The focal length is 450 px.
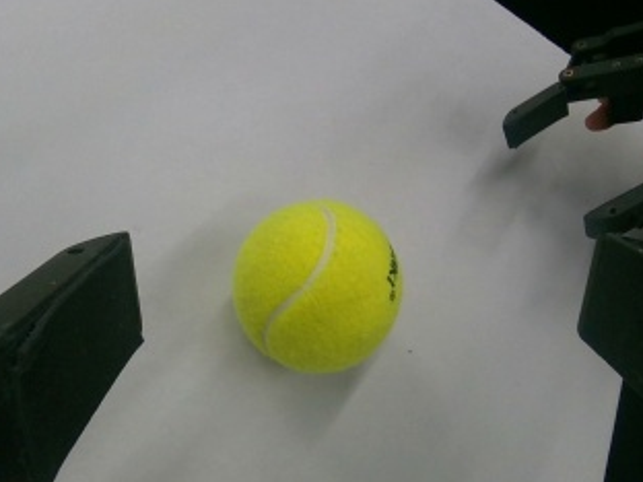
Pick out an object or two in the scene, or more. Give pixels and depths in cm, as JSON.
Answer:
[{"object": "ball", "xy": [318, 289], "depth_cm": 14.7}]

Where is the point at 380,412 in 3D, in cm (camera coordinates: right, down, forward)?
(2.6, 7.6, 19.8)

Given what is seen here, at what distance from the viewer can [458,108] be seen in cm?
32.4

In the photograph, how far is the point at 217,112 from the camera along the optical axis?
24.8 centimetres

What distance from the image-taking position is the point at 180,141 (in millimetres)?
231

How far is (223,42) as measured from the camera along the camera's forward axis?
0.903ft

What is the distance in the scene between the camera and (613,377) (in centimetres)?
25.4

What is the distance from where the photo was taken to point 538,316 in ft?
0.84

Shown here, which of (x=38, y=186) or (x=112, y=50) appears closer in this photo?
(x=38, y=186)

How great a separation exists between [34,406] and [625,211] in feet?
0.78

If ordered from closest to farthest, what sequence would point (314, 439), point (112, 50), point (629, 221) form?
point (314, 439) < point (629, 221) < point (112, 50)

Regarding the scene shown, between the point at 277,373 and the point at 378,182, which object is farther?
the point at 378,182

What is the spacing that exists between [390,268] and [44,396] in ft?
0.39

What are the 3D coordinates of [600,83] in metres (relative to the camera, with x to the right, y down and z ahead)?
(0.158, -0.089, 0.254)

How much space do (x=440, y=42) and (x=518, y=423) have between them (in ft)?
0.92

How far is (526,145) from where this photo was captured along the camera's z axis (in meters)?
0.33

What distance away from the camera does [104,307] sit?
0.264ft
